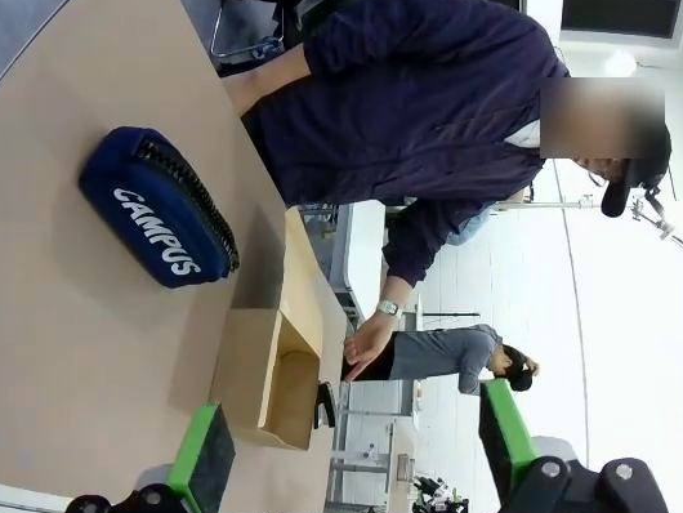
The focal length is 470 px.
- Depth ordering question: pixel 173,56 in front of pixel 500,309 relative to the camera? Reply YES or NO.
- YES
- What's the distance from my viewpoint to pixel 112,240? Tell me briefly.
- 45.4 cm or so.
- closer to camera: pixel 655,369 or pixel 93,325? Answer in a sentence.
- Pixel 93,325 is nearer the lens.
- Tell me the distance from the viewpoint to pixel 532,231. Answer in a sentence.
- The camera is 492.4 cm from pixel 532,231.
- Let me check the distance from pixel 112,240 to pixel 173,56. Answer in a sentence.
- I get 26.2 cm.
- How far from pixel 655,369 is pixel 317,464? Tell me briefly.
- 418.4 cm or so.
